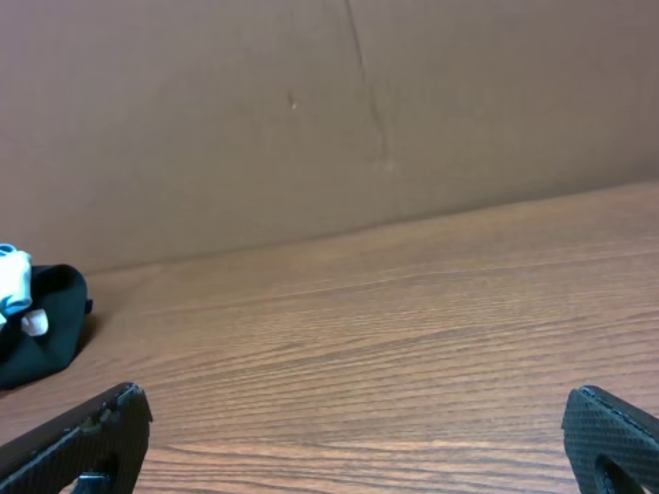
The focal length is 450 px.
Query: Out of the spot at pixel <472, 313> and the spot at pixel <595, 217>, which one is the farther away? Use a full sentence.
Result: Seen from the camera, of the spot at pixel <472, 313> and the spot at pixel <595, 217> the further one is the spot at pixel <595, 217>.
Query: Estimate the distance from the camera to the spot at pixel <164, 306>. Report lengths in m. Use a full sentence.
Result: The spot at pixel <164, 306> sits 0.632 meters from the camera.
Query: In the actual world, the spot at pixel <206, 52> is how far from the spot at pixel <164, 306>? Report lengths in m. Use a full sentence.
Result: Measured point to point, the spot at pixel <206, 52> and the spot at pixel <164, 306> are 0.343 meters apart.
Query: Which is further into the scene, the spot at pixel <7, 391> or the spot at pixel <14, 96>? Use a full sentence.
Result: Ranking the spot at pixel <7, 391> and the spot at pixel <14, 96> by depth, the farther comes out as the spot at pixel <14, 96>.
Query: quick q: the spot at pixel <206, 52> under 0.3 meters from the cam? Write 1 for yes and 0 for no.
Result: 0
